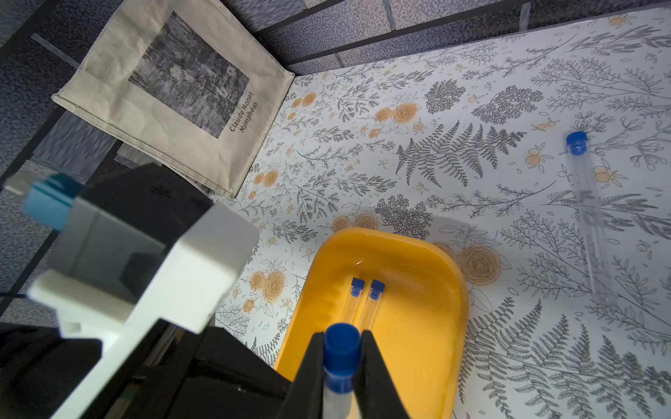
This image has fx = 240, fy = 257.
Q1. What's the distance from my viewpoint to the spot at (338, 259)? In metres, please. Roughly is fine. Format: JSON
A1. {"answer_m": 0.29}

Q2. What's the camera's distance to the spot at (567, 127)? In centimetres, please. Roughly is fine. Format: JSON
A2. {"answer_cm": 26}

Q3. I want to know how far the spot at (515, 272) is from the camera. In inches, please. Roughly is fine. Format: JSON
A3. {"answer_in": 9}

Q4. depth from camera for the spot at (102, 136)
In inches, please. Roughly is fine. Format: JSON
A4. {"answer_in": 19}

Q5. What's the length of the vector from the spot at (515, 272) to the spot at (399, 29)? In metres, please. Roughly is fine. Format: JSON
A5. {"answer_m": 0.44}

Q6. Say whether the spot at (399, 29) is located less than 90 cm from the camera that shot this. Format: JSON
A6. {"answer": true}

